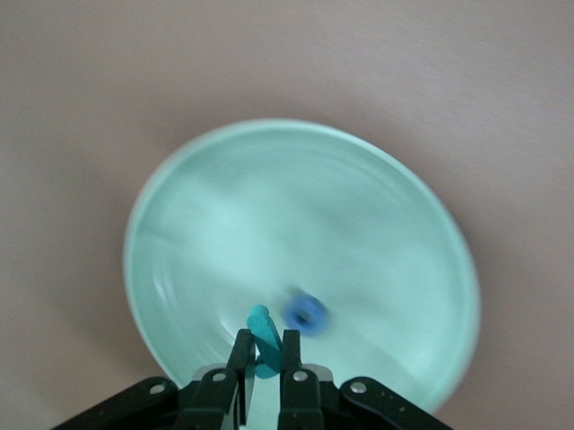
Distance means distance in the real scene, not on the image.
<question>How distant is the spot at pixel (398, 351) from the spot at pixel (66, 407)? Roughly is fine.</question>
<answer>28 centimetres</answer>
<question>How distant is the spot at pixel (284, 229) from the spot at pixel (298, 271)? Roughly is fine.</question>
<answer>3 centimetres</answer>
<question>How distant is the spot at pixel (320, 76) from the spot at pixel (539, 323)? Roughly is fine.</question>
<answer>18 centimetres</answer>
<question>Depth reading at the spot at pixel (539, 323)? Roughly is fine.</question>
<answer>19 centimetres</answer>
